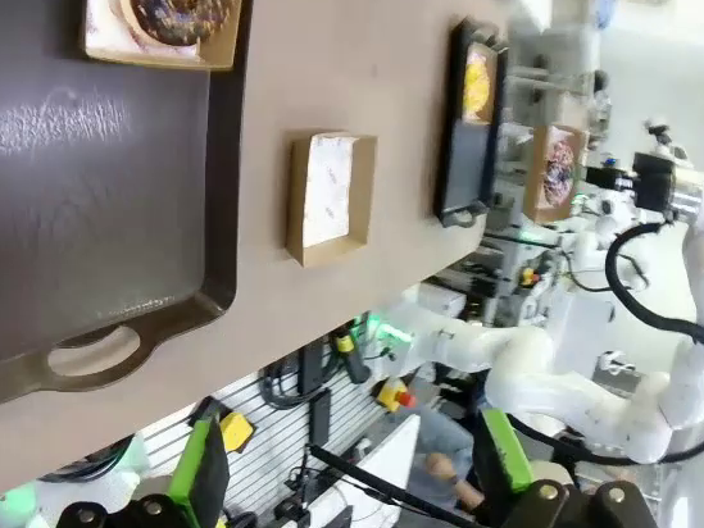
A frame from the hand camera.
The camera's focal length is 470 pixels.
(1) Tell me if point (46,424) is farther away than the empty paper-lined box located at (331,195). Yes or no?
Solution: no
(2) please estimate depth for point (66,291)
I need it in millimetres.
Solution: About 300 mm from the camera.
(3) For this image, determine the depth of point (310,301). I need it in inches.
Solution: Estimated at 22.8 in.
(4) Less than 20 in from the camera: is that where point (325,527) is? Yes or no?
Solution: no
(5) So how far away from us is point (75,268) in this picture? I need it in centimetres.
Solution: About 30.2 cm.
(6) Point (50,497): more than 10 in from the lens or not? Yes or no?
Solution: yes
